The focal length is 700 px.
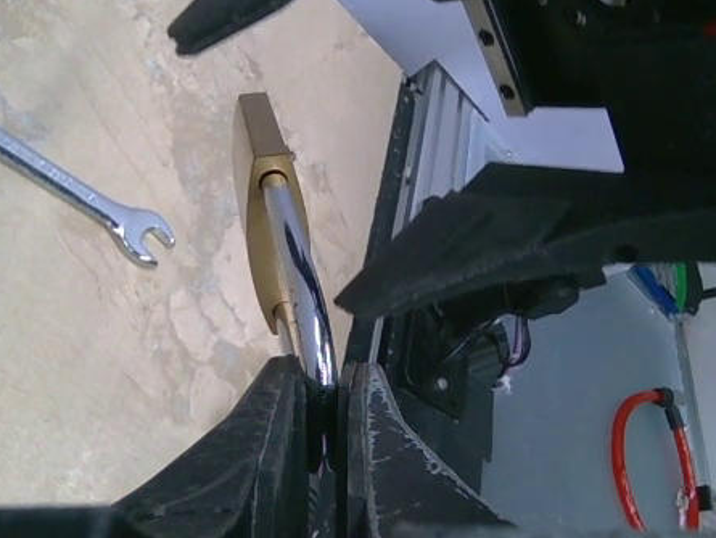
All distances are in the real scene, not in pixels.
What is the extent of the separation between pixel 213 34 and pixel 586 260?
11.5 cm

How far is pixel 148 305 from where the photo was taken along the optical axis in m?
0.382

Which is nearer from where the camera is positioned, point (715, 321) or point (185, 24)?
point (185, 24)

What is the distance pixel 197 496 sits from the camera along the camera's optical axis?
75 mm

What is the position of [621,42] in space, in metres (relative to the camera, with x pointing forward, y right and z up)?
(0.175, 0.067, 0.058)

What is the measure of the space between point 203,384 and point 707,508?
0.671 metres

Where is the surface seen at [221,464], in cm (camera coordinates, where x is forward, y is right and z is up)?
(8.6, -1.7, -2.4)

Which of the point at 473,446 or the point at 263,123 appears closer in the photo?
the point at 263,123

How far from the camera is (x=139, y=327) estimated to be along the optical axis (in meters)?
0.372

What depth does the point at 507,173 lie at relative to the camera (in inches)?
8.78

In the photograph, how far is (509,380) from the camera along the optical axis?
2.040 feet

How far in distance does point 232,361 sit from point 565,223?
26.2cm

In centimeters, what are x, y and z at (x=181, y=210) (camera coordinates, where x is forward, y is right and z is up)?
(42.4, -10.8, 3.6)

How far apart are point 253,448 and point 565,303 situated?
1.404 ft

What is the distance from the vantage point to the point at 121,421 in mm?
345

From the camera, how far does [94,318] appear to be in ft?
1.165

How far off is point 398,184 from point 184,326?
0.286 m

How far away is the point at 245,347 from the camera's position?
0.422m

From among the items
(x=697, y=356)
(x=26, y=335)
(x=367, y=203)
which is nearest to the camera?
(x=26, y=335)

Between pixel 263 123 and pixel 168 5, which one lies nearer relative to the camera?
pixel 263 123

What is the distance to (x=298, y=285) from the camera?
13.6cm

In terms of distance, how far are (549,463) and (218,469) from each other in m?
0.587

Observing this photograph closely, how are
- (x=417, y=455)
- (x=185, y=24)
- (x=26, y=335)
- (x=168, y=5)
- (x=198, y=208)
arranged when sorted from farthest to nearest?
(x=168, y=5) → (x=198, y=208) → (x=26, y=335) → (x=185, y=24) → (x=417, y=455)
